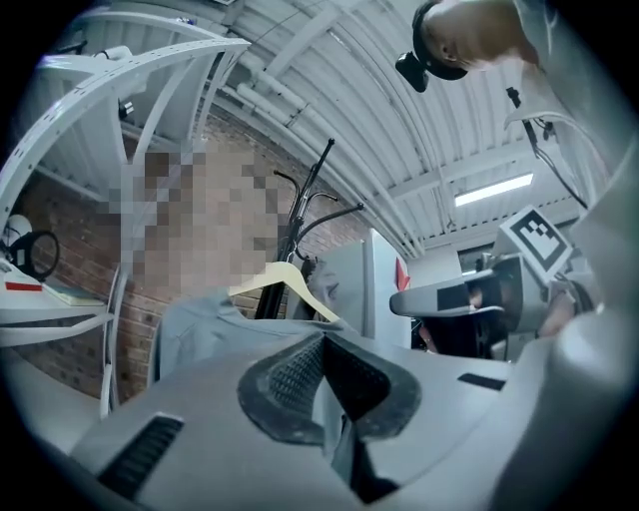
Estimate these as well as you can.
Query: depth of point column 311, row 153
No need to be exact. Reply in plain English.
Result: Roughly 1187mm from the viewpoint.
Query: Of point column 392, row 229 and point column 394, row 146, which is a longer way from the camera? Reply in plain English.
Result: Point column 392, row 229 is deeper.
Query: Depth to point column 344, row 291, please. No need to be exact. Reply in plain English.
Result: Point column 344, row 291 sits about 588mm away.
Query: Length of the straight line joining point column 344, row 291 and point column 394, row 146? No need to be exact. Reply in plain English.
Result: About 1759mm.
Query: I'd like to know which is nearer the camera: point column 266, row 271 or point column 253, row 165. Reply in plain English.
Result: Point column 266, row 271 is nearer.
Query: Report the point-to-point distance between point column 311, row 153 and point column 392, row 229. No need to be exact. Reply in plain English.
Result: Looks like 1772mm.
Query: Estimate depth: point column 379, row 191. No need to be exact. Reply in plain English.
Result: 1568mm from the camera.
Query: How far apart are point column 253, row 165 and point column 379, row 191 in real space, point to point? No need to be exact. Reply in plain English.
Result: My estimate is 1318mm.
